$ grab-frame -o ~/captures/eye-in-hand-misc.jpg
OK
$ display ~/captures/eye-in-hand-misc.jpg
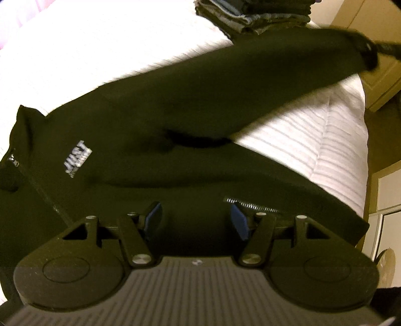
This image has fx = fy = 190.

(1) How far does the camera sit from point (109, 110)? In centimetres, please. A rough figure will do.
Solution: 26
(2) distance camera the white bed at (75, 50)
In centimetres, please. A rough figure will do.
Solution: 35
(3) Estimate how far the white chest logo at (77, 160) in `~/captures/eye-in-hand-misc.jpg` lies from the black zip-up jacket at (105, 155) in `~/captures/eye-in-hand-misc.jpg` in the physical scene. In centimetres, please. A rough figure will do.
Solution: 5
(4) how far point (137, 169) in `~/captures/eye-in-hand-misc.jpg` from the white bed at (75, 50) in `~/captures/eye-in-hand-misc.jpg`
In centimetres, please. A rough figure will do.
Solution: 41
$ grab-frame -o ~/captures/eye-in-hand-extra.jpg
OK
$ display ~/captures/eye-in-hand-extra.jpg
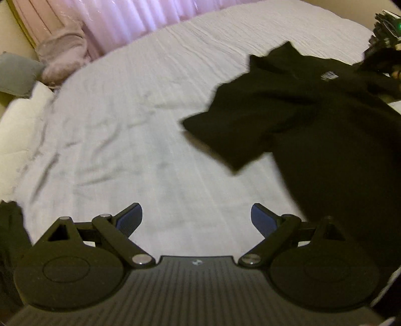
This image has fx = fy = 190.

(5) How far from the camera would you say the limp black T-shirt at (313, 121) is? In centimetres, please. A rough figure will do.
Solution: 34
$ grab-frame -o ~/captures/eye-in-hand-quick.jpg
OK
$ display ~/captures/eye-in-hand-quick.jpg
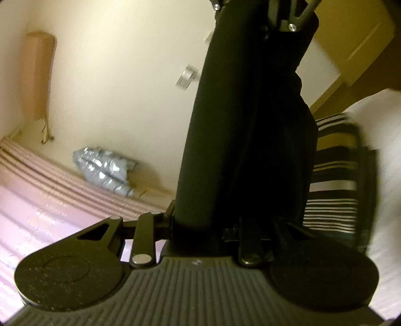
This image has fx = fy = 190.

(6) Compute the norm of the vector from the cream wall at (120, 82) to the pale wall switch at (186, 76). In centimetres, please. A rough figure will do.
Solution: 55
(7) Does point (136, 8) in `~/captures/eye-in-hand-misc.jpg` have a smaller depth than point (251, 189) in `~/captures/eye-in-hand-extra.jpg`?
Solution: no
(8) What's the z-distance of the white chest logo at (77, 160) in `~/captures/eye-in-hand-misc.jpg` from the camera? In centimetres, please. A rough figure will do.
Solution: 23
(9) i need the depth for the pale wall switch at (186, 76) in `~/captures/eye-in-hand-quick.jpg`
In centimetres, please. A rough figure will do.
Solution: 129
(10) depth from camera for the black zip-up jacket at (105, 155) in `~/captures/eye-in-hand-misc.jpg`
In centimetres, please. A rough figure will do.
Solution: 24
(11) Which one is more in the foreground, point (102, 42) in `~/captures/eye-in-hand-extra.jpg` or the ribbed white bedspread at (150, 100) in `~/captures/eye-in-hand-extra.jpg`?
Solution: ribbed white bedspread at (150, 100) in `~/captures/eye-in-hand-extra.jpg`
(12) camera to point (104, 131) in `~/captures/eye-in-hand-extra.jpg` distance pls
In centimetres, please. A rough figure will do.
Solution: 48
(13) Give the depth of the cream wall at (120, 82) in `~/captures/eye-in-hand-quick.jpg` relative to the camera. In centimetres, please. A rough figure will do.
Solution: 133
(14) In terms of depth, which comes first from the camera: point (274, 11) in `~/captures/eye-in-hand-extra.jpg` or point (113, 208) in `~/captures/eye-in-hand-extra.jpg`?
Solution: point (113, 208) in `~/captures/eye-in-hand-extra.jpg`
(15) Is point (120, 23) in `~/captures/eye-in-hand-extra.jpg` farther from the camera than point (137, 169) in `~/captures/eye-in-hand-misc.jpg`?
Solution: yes
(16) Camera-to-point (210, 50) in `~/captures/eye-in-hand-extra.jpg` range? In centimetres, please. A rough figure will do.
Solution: 62
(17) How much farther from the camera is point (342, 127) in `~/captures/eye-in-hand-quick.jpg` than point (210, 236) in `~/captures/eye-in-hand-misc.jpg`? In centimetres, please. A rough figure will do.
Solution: 9
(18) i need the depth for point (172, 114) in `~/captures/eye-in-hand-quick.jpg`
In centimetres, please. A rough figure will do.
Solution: 152
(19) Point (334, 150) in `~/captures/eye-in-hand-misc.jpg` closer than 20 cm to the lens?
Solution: no
